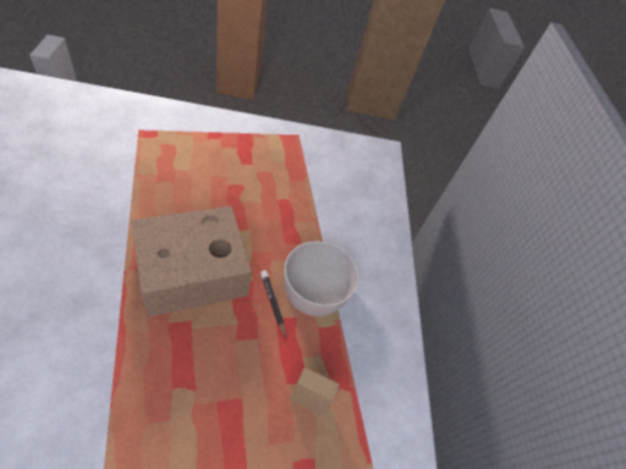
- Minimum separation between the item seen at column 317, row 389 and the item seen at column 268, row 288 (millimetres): 64 mm
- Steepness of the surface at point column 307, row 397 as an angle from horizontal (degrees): 90 deg
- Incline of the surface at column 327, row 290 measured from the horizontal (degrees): 0 deg
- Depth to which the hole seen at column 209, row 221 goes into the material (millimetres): 4 mm
